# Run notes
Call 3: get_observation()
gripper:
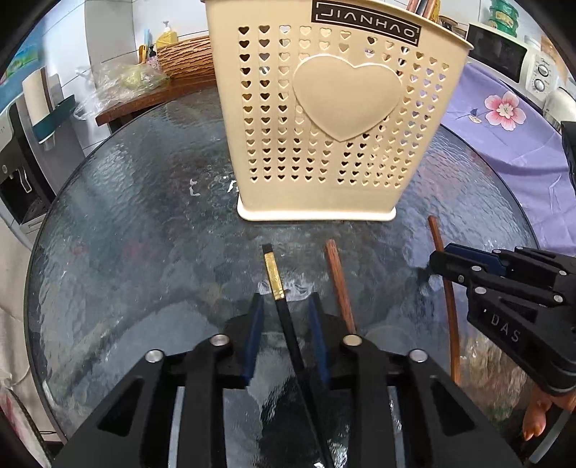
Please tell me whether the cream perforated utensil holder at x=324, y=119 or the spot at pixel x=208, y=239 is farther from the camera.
the spot at pixel x=208, y=239
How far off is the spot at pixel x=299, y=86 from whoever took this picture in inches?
3.4 in
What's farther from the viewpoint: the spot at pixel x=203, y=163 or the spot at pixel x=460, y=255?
the spot at pixel x=203, y=163
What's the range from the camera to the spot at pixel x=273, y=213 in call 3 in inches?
6.6 in
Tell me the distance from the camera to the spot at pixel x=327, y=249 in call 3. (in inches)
6.0 in
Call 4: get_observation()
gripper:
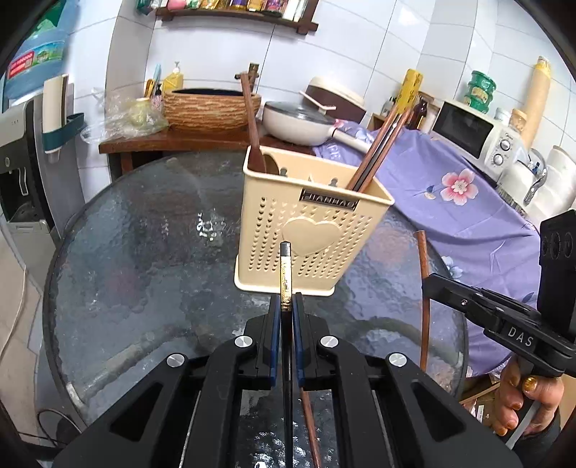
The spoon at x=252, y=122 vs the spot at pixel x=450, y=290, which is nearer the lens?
the spot at pixel x=450, y=290
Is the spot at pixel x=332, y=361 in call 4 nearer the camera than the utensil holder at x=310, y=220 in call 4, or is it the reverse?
the spot at pixel x=332, y=361 in call 4
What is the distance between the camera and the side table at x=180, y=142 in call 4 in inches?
23.6 in
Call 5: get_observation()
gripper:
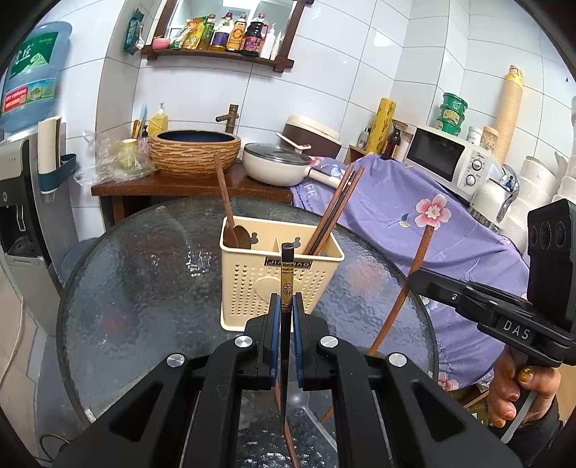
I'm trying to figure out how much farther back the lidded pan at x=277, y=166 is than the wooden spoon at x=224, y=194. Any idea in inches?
20.3 in
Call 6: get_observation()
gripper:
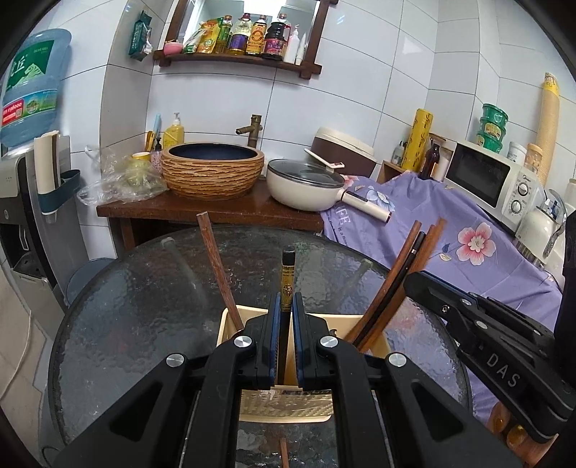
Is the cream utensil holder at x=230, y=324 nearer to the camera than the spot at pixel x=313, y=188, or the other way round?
the cream utensil holder at x=230, y=324
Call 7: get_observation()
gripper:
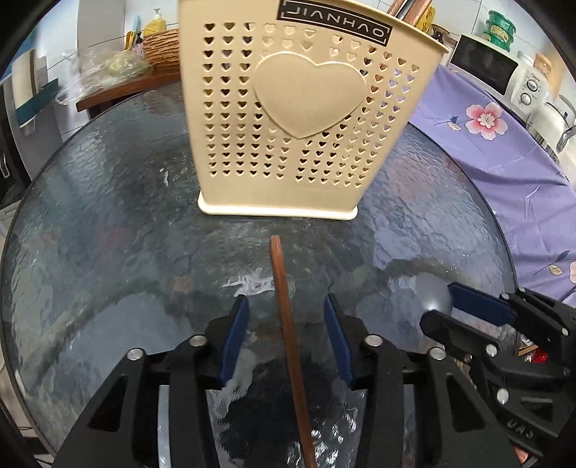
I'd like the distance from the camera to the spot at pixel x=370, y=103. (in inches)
3.8 in
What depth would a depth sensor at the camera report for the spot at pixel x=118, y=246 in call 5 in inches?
14.9 in
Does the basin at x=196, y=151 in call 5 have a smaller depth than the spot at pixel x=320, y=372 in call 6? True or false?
false
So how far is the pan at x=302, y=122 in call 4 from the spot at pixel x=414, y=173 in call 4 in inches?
19.7 in
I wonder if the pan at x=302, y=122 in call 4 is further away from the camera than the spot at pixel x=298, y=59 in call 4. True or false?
false
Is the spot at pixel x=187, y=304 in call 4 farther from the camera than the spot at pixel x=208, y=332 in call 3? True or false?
true
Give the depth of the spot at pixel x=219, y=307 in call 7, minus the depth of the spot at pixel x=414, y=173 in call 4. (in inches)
-25.5 in
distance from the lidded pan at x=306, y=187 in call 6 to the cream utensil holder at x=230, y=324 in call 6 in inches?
22.2 in
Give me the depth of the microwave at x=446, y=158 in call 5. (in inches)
29.7 in
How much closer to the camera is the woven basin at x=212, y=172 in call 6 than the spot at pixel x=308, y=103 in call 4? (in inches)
10.0 in
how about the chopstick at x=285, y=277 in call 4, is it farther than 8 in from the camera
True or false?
false
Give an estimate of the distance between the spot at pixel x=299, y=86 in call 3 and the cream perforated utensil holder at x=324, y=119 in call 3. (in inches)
0.9 in
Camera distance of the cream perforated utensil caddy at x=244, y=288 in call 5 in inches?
10.2 in
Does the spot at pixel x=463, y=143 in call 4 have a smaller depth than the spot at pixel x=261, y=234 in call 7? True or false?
false
